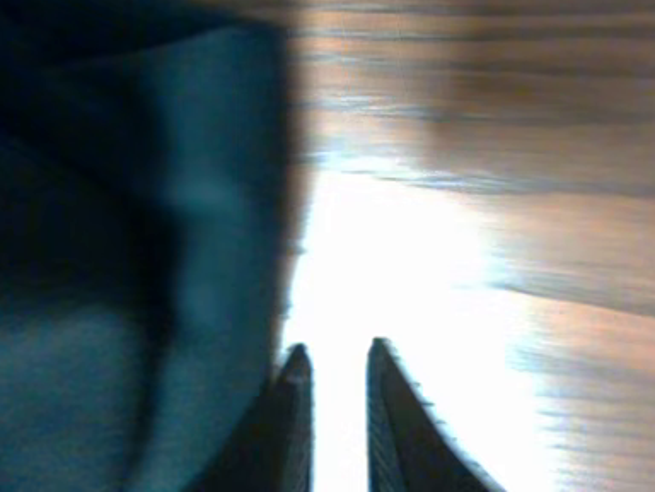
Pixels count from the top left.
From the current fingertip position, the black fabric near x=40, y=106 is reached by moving 7.9 centimetres left, 2.8 centimetres up and 7.0 centimetres forward.
